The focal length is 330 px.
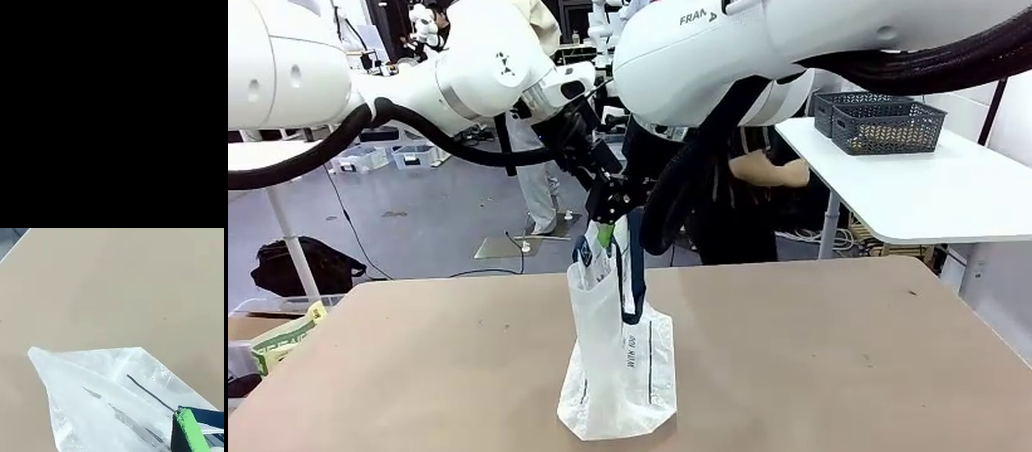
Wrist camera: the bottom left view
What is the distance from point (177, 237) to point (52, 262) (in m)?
0.174

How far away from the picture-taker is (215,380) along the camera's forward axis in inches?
16.97

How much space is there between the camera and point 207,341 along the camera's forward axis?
43.1 cm

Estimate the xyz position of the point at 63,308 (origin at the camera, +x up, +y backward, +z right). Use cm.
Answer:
(3.7, -39.0, -5.8)

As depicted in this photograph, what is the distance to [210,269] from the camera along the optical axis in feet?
1.439

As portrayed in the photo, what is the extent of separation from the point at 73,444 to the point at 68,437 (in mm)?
11

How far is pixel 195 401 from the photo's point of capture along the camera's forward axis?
0.422 metres

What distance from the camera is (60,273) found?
15.41 inches

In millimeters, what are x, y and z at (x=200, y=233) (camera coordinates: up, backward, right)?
(151, -439, 128)

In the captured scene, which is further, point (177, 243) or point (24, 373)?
point (177, 243)

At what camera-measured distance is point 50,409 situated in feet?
1.252

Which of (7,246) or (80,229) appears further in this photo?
(7,246)

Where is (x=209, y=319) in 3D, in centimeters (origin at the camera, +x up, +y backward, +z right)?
(2.7, -43.3, 13.3)

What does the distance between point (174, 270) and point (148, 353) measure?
118mm

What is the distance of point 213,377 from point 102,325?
16.8cm

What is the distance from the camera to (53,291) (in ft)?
1.276

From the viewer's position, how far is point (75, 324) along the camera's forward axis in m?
0.393

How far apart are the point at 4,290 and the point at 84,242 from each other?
11.7 centimetres

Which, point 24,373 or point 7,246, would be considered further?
point 7,246

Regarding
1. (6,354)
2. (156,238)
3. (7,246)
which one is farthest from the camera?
(7,246)

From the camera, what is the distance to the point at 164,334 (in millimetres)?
417

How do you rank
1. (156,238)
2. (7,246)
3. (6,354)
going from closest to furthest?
(6,354) → (156,238) → (7,246)

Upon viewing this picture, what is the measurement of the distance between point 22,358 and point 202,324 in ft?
0.783
